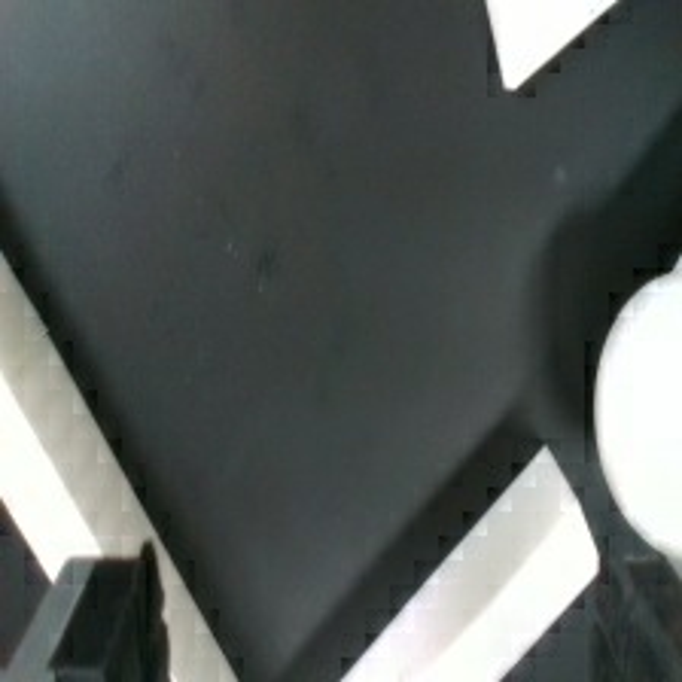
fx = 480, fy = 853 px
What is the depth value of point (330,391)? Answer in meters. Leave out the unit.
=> 0.208
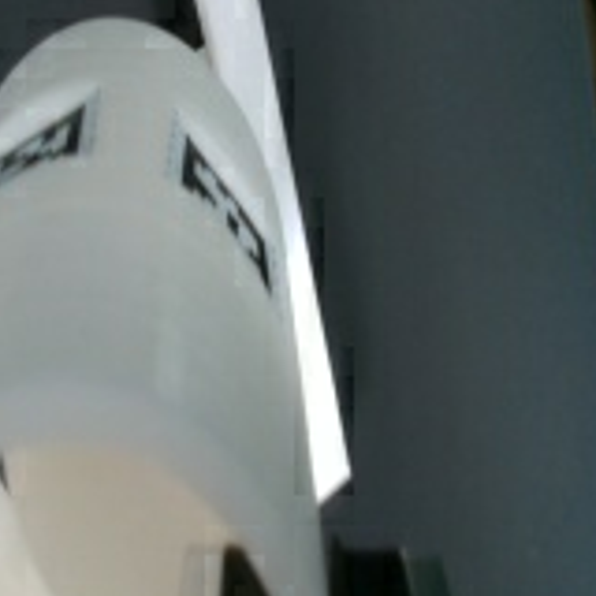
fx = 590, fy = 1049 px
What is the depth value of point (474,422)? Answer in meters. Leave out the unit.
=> 0.301
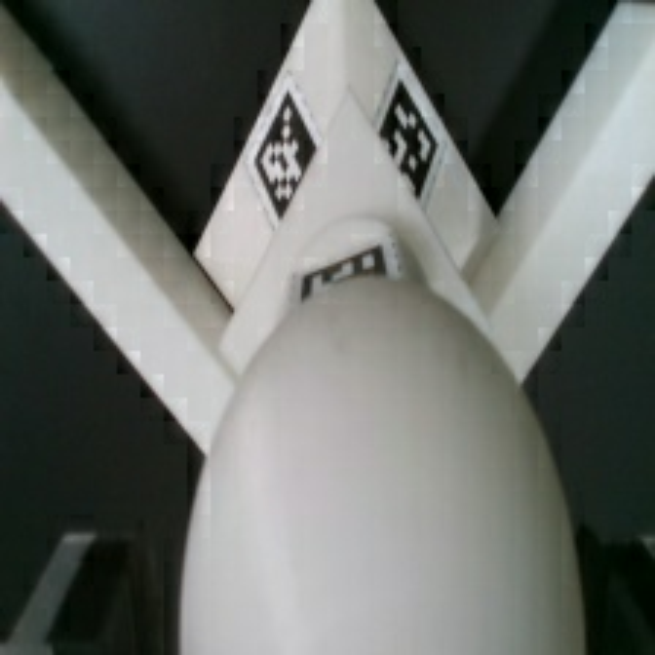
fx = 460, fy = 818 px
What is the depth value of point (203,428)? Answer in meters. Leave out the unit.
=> 0.172
